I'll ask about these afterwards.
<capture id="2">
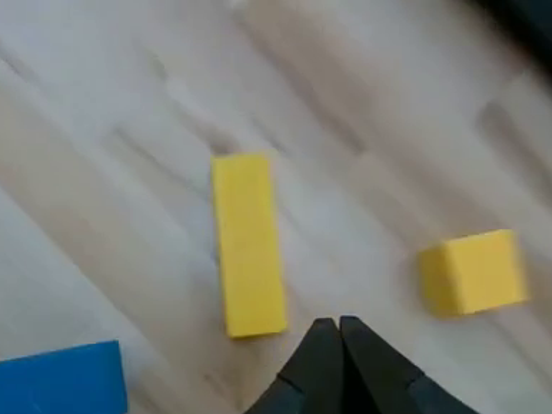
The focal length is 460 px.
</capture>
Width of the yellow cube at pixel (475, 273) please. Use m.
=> Around 0.030 m.
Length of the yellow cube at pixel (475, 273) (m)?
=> Around 0.043 m.
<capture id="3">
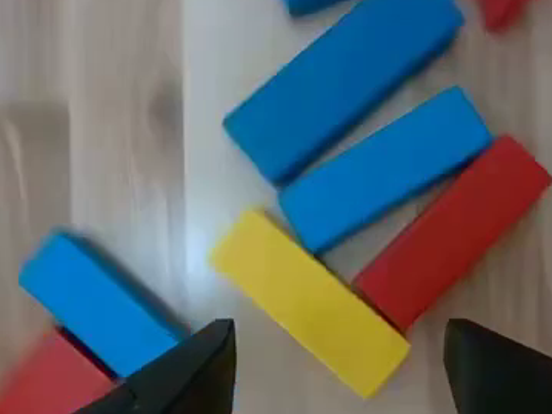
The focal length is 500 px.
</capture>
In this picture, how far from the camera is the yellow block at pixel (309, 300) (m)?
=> Around 0.169 m.
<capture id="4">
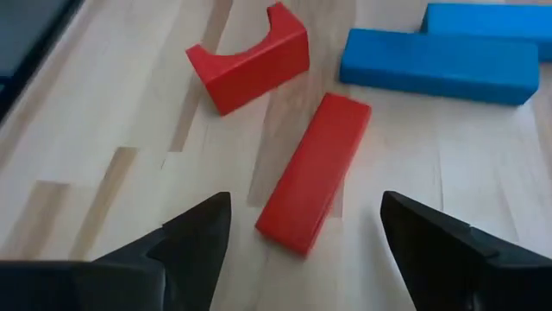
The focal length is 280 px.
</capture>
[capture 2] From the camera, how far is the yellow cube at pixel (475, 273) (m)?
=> Around 0.183 m.
